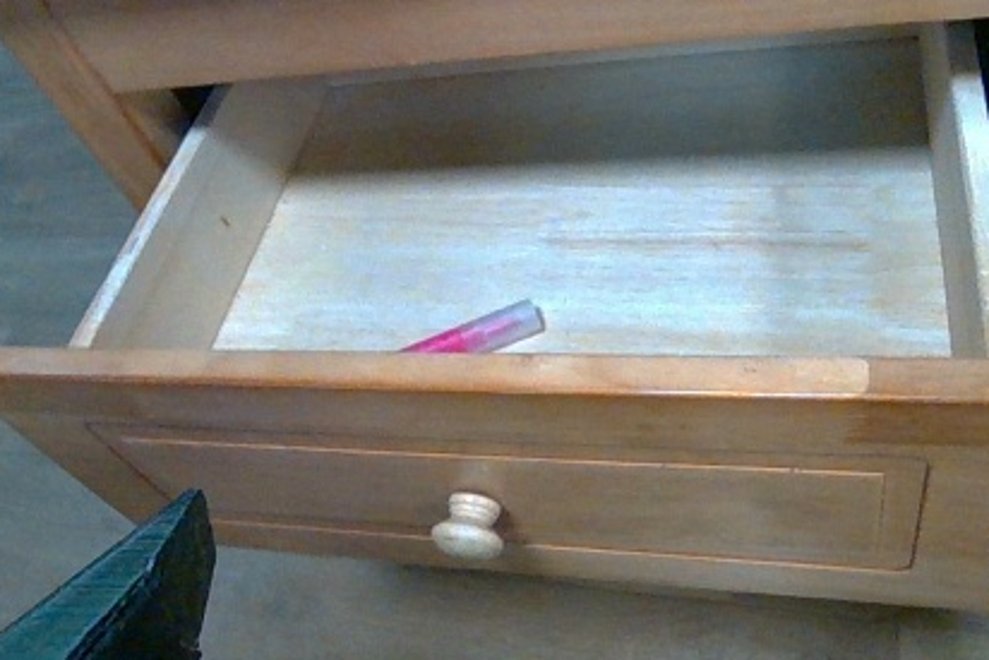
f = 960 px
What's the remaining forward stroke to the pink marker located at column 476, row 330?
approx. 29.3 cm
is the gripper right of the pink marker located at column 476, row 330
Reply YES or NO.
YES
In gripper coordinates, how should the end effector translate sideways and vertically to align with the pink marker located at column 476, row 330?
2.3 cm to the left, 15.8 cm down
